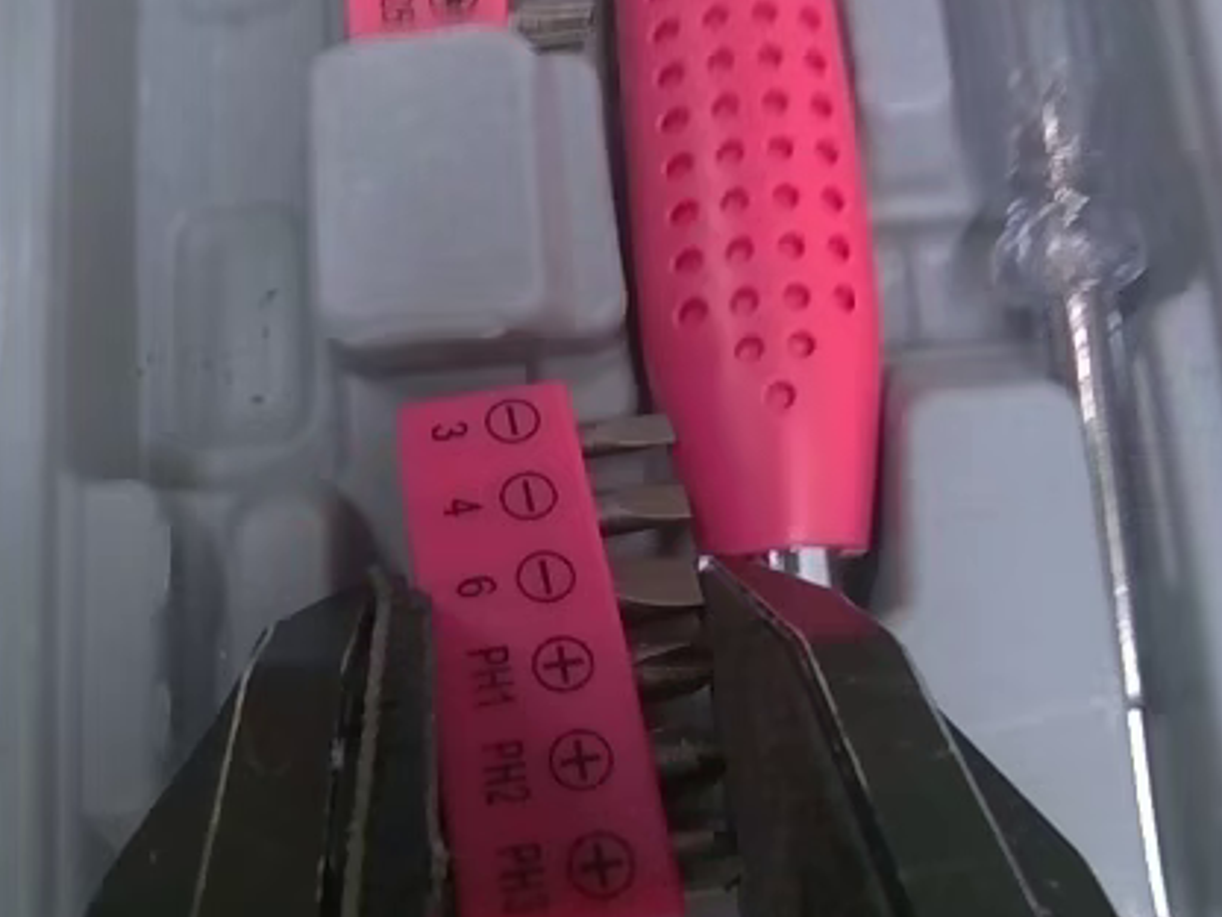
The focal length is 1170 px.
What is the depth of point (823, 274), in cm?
10.3
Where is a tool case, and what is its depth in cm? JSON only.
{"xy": [195, 374], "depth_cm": 11.2}
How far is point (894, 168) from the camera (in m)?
0.110
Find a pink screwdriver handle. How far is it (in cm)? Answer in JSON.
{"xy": [756, 271], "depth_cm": 10.3}
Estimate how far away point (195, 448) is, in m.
0.110
